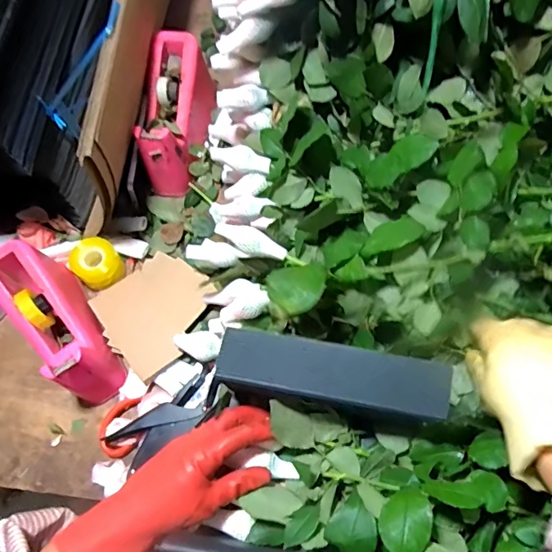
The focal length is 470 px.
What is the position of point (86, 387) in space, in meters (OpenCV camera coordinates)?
(-0.235, 0.141, 0.594)

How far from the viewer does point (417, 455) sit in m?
0.439

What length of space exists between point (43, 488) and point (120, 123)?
463 millimetres

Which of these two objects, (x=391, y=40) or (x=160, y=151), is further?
(x=160, y=151)

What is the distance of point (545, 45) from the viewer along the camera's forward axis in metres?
0.542

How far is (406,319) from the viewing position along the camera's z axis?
1.562ft

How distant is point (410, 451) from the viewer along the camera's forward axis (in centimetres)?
44.4

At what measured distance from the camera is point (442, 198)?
1.766ft

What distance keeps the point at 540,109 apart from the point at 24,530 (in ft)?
2.283

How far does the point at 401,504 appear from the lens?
369mm

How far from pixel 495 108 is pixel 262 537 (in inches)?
21.38

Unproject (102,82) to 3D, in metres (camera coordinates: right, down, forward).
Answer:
(-0.190, -0.210, 0.567)

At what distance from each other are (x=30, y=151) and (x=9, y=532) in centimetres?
42.0

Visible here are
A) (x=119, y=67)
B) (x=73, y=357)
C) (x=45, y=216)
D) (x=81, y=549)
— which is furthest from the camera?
(x=45, y=216)

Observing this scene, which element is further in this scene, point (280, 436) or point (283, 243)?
point (283, 243)

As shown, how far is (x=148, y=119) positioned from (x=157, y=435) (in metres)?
0.428

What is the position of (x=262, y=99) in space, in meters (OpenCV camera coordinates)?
(-0.016, -0.223, 0.645)

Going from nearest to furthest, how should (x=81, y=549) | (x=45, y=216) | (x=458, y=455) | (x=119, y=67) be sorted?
(x=81, y=549)
(x=458, y=455)
(x=119, y=67)
(x=45, y=216)

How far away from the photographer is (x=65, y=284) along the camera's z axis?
0.639 metres

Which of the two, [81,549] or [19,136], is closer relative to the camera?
[81,549]

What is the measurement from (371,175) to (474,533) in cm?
38.7

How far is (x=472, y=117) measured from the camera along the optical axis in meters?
0.572

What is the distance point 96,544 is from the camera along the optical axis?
38.9 cm
